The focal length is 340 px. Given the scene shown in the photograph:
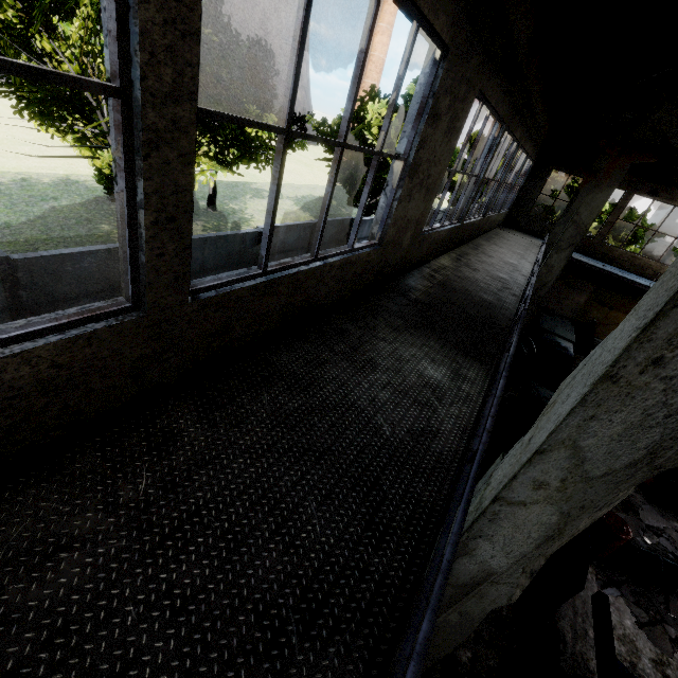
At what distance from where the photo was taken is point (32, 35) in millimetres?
7883

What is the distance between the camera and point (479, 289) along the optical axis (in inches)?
328

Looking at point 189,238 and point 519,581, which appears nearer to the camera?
point 519,581

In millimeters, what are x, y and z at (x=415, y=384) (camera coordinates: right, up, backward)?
(966, -566, -4262)

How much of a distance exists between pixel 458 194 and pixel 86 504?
136ft

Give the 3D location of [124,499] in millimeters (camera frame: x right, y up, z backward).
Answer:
(-1424, -1065, -2250)

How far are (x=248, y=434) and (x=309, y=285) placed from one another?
204 centimetres

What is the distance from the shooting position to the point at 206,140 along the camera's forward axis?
40.3 ft

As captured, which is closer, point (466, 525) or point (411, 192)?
point (466, 525)

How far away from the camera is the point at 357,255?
503cm

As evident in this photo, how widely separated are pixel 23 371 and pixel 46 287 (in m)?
5.40

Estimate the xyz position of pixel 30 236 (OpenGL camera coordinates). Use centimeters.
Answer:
(-1218, 403, -1337)

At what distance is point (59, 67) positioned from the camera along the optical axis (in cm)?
1084

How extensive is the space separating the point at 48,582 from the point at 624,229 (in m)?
48.4

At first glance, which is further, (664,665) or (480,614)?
(664,665)

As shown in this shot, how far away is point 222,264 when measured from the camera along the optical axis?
9312 mm

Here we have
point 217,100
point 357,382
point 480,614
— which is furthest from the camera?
point 217,100

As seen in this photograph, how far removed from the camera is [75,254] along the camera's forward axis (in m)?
6.12

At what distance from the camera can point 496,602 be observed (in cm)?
216

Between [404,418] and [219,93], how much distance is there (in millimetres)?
11917

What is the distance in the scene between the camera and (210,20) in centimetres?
1040

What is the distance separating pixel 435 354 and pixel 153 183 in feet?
13.5

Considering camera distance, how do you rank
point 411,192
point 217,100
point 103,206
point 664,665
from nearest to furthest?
1. point 411,192
2. point 664,665
3. point 217,100
4. point 103,206
